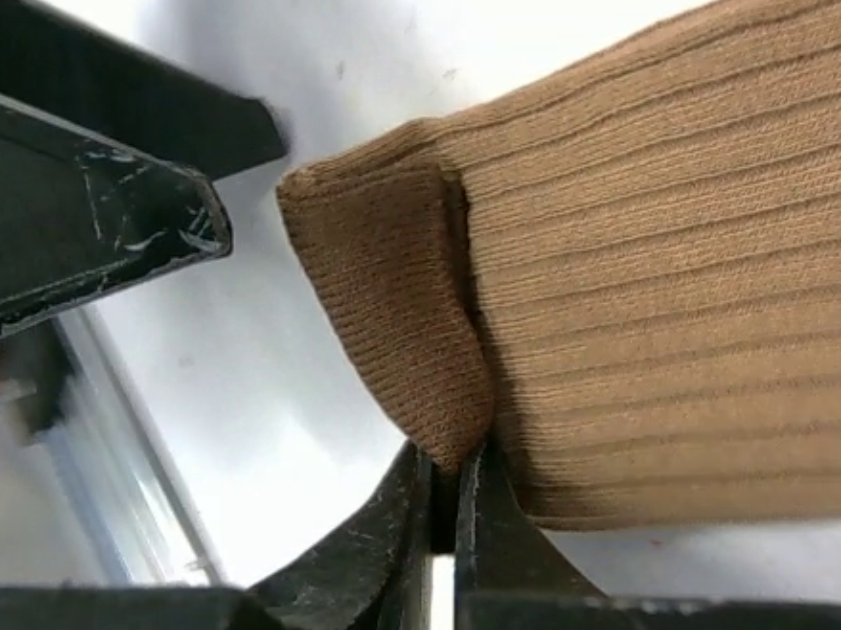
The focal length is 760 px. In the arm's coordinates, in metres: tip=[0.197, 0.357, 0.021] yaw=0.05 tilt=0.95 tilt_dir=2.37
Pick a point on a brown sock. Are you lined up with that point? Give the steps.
Brown sock: pixel (753, 274)
Going straight down, the gripper lands at: (462, 452)
Offset right in the image ≈ 0.055 m
Offset up in the image ≈ 0.039 m
Image right, in the arm's axes = (cos(yaw), sin(yaw)) = (cos(0.05), sin(0.05)) = (0.999, 0.050)
Image up, in the arm's axes = (-sin(yaw), cos(yaw)) = (-0.050, 0.999)
Move = offset right × image right + offset up × image up = 0.055 × (0.999, 0.050) + 0.039 × (-0.050, 0.999) = (0.053, 0.042) m
New position = tip + move = (0.197, 0.357) + (0.053, 0.042) = (0.250, 0.399) m
Distance to move = √(0.053² + 0.042²) = 0.068 m
Lined up (within 0.02 m)? 0.068 ≥ 0.02, so no
